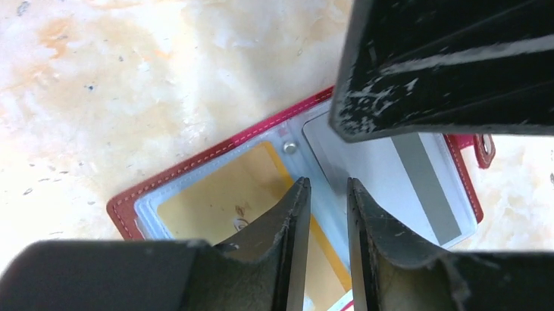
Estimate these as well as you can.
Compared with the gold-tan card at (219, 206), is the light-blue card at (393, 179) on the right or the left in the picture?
Right.
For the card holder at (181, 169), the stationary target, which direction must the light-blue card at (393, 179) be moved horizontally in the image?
Left.
